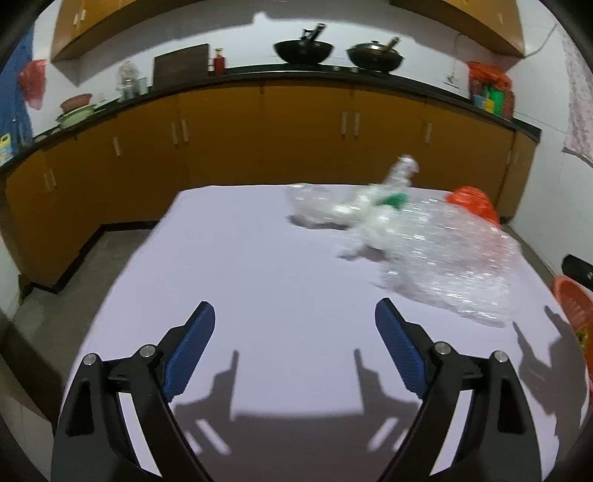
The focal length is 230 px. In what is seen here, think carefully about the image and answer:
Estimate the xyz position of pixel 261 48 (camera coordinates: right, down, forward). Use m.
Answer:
(-0.215, -1.214, 1.038)

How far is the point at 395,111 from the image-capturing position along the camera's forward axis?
2.753 feet

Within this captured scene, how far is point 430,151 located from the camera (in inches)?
37.24

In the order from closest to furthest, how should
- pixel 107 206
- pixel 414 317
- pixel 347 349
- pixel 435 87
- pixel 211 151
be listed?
pixel 347 349
pixel 414 317
pixel 211 151
pixel 107 206
pixel 435 87

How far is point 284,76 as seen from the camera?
744mm

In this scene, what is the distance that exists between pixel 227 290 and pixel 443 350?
193 millimetres

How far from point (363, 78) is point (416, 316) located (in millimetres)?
958

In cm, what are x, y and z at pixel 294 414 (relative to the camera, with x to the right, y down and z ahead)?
(0.0, 11.9, 12.3)

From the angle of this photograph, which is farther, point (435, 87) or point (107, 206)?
point (435, 87)

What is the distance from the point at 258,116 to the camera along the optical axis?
2.817ft

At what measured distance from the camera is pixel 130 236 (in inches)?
44.76

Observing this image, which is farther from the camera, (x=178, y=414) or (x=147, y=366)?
(x=178, y=414)

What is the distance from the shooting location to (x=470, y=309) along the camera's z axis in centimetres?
18.5

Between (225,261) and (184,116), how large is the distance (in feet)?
2.996

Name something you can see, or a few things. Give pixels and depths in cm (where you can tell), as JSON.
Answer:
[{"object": "crinkled clear plastic sheet", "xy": [444, 255]}, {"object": "white table", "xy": [230, 281], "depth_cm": 22.4}, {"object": "orange bag", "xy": [471, 202], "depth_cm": 23.6}, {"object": "green label", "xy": [395, 201], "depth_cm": 28.0}]

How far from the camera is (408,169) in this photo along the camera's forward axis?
0.278m

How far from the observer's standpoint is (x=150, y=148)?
34.76 inches

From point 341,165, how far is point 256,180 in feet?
1.326
